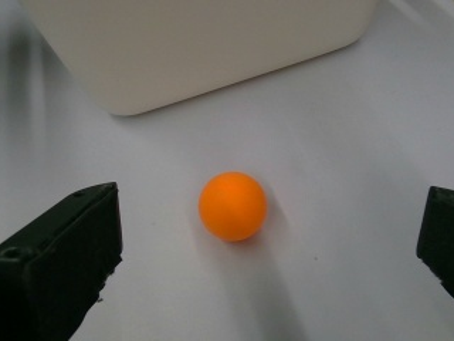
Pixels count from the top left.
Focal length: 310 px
Q: How much distance separates the camera from the bin? Reply in plain English.
A: Roughly 20.4 cm.
Q: Quick check: width of the ball? Reply in plain English.
A: I'd say 3.8 cm.
Q: Give an estimate of the distance between the ball @ column 231, row 205 and the bin @ column 200, row 41. Reply in plain English.
A: It's about 11.2 cm.
Q: how far away is the ball from the camera in this shot
Reply in plain English.
A: Somewhere near 16.7 cm.
